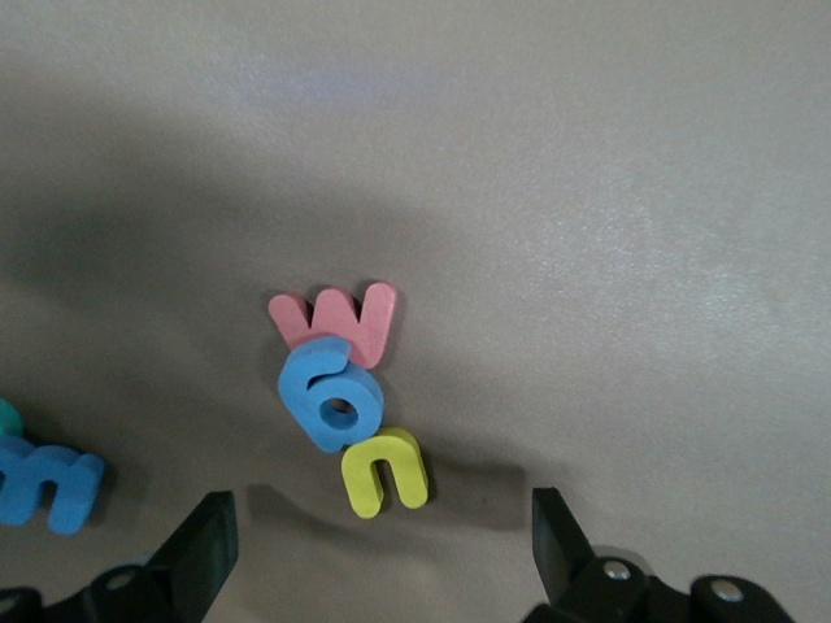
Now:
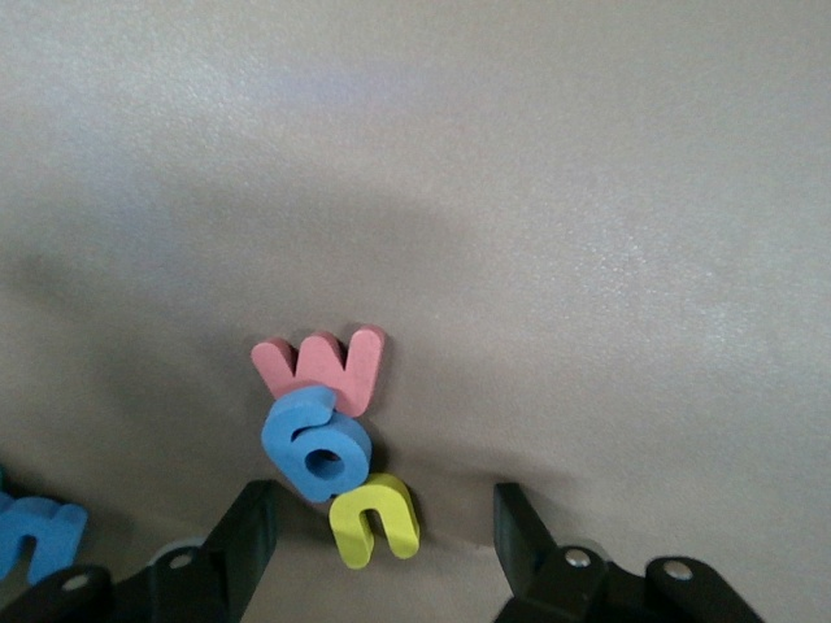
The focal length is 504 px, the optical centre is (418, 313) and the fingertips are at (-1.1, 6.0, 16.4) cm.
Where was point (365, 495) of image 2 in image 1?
[376, 445]
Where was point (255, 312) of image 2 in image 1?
[271, 267]
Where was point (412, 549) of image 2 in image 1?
[421, 499]
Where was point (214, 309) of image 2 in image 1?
[232, 264]
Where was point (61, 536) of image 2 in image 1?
[81, 483]
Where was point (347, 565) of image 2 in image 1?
[357, 516]
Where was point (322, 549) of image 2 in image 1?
[331, 513]
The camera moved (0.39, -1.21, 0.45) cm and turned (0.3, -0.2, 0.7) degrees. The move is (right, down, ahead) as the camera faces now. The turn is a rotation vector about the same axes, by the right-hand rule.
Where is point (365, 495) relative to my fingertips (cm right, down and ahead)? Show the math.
Match in image 1: (376, 445)
Lens distortion: small
Without the rotation = (376, 445) rotated by (-0.3, 0.2, -0.7) degrees = (379, 448)
Shift in y = 448 − 495 = -47 px
Pixels from centre = 448 − 313 = 135 px
Depth = (focal length × move down − pixels from centre × move ahead) ÷ shift = (504 × (-1.21) − 135 × 0.45) ÷ (-47) = (-609.84 − 60.75) ÷ (-47) = -670.59 ÷ (-47) = 14.3 cm
Right of the camera = (x − centre x) × depth ÷ focal length = (365 − 418) × 14.3 ÷ 504 = -1.5 cm
Down from the camera = (y − centre y) × depth ÷ focal length = (495 − 313) × 14.3 ÷ 504 = 5.2 cm
Offset = (right, down, depth) − fingertips = (-1.5, 5.2, 14.3) − (-1.1, 6.0, 16.4) = (-0.4, -0.8, -2.1) cm
Between the fingers? maybe
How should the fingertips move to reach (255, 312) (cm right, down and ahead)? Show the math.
Match in image 1: (271, 267)
Lens distortion: small
Without the rotation = (271, 267) rotated by (-0.3, 0.2, -0.7) degrees = (272, 271)
Shift in y = 271 − 312 = -41 px
Pixels from centre = 271 − 313 = -42 px
Depth = (focal length × move down − pixels from centre × move ahead) ÷ shift = (504 × (-1.21) − (-42) × 0.45) ÷ (-41) = (-609.84 − (-18.9)) ÷ (-41) = -590.94 ÷ (-41) = 14.4 cm
Right of the camera = (x − centre x) × depth ÷ focal length = (255 − 418) × 14.4 ÷ 504 = -4.7 cm
Down from the camera = (y − centre y) × depth ÷ focal length = (312 − 313) × 14.4 ÷ 504 = 0.0 cm
Offset = (right, down, depth) − fingertips = (-4.7, 0.0, 14.4) − (-1.1, 6.0, 16.4) = (-3.6, -6.0, -2.0) cm
Between the fingers? no
